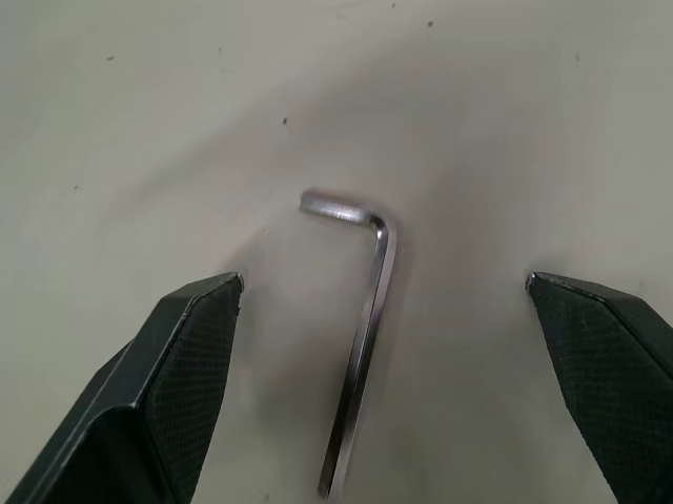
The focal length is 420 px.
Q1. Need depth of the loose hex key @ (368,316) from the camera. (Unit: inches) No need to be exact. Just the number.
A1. 4

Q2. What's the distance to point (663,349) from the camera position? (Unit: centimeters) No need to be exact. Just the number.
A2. 6

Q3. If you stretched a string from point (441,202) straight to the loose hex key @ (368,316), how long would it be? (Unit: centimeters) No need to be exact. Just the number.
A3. 3

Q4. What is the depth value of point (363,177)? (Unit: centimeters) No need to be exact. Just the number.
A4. 11

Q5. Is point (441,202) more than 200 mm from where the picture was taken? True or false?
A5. False

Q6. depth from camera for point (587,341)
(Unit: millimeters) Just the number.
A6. 76

